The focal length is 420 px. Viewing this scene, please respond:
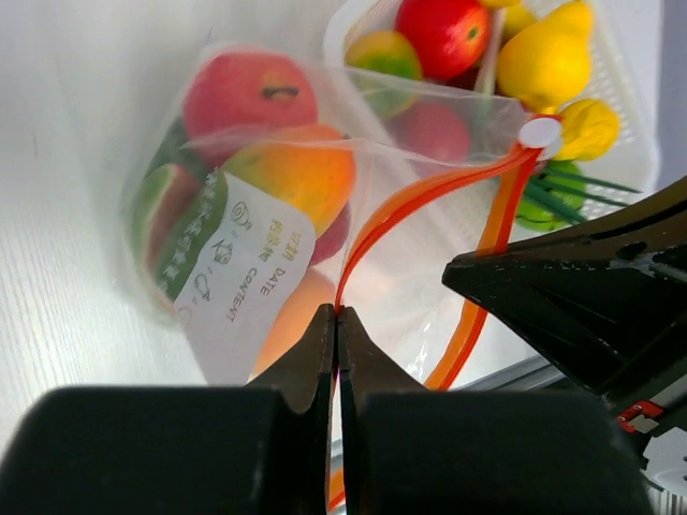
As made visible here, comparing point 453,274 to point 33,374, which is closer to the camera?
point 453,274

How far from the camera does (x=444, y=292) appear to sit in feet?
1.562

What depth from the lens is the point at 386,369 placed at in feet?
0.289

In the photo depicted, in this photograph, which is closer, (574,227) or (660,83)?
(574,227)

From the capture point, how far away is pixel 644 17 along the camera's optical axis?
565mm

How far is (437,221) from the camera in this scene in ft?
1.470

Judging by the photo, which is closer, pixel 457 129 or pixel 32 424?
pixel 32 424

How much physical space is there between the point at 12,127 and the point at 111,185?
0.225 ft

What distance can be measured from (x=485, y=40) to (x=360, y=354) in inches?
14.18

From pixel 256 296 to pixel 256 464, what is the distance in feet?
0.490

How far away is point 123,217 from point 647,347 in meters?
0.335

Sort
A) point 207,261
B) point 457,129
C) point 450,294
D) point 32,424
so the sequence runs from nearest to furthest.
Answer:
point 32,424 < point 207,261 < point 457,129 < point 450,294

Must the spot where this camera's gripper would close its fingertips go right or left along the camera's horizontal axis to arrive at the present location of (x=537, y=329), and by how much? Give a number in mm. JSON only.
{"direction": "right", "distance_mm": 86}

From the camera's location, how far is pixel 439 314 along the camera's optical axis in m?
0.477

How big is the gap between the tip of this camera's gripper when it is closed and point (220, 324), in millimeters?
62

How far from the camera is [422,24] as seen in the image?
0.345 m

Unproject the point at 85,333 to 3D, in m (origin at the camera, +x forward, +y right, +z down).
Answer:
(0.322, -0.202, 0.056)

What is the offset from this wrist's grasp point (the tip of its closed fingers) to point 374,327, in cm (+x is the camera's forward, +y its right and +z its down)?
(28.6, 3.2, 5.0)

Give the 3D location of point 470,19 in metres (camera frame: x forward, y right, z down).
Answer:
(0.340, 0.103, -0.198)

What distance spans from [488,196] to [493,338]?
179mm

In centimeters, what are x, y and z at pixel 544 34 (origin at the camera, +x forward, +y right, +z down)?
(33.2, 16.0, -18.2)

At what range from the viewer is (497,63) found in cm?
36.9

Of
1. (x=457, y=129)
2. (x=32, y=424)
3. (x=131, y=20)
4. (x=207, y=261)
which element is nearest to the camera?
(x=32, y=424)

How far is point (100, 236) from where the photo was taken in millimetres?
316

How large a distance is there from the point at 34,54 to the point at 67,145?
61 millimetres

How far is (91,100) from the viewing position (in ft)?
0.989

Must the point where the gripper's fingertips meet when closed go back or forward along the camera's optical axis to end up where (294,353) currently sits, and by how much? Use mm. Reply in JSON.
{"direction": "back", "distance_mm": 51}
